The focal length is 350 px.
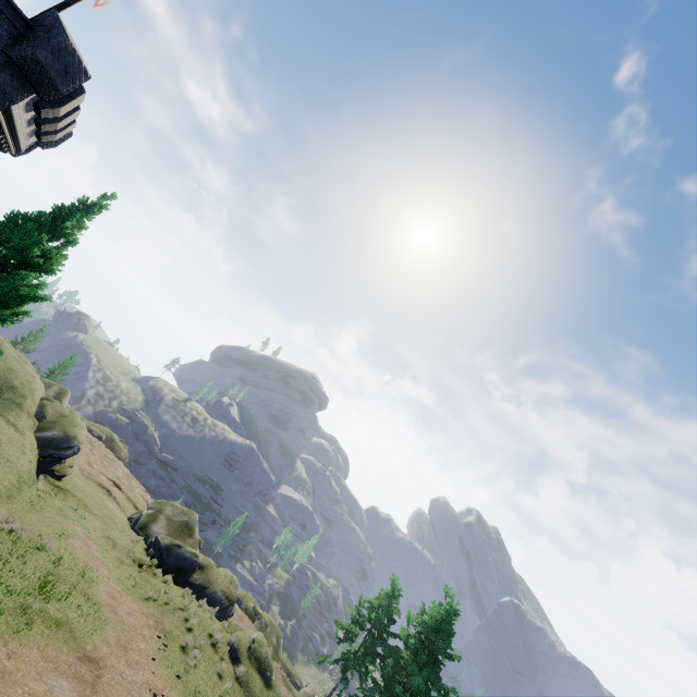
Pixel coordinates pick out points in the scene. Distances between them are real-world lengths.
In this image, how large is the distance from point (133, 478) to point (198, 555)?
36.6 m

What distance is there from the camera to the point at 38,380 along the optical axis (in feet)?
155

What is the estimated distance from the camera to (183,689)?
67.4 ft

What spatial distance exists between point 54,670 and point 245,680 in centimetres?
1319

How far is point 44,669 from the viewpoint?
15.8m

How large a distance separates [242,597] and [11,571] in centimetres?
4696

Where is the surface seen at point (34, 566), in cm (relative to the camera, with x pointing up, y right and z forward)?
(-1338, -1926, 2136)

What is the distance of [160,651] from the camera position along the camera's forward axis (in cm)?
2242

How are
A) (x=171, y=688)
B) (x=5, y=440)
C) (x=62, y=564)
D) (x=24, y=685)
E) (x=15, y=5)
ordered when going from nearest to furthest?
(x=15, y=5) < (x=24, y=685) < (x=171, y=688) < (x=62, y=564) < (x=5, y=440)

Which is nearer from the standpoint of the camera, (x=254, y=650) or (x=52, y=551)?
(x=52, y=551)

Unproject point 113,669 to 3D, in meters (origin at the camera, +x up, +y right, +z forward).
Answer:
(-17.10, -12.51, 18.58)

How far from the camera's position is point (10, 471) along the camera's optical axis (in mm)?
27781

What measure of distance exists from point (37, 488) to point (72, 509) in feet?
14.3

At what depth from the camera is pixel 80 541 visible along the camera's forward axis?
2866cm

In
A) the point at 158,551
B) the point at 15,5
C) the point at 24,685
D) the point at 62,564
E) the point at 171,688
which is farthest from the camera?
the point at 158,551

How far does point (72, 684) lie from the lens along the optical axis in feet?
53.1

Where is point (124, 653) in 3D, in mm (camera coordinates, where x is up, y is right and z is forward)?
(-17750, -13004, 20250)

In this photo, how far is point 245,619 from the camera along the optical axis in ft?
169

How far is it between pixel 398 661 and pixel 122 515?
3715 centimetres

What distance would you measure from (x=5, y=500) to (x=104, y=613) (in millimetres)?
11467

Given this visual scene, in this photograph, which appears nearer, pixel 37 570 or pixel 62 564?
pixel 37 570

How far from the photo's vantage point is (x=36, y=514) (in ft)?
90.3

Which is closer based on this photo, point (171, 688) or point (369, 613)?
point (171, 688)
